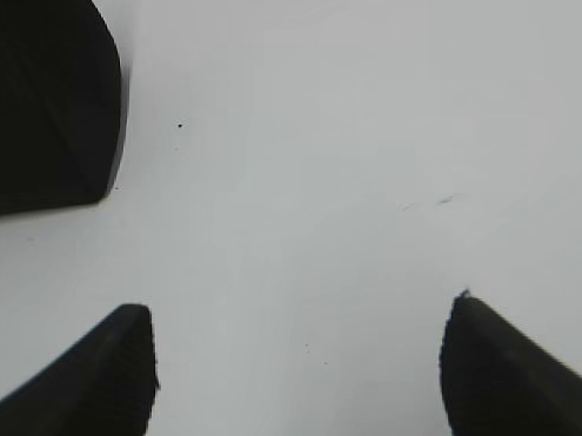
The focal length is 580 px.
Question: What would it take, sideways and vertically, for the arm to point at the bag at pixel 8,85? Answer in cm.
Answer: left 16.9 centimeters, up 0.7 centimeters

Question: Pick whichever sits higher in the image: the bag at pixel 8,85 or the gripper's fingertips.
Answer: the bag at pixel 8,85

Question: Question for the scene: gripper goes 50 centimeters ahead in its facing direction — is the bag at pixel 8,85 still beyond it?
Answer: nope

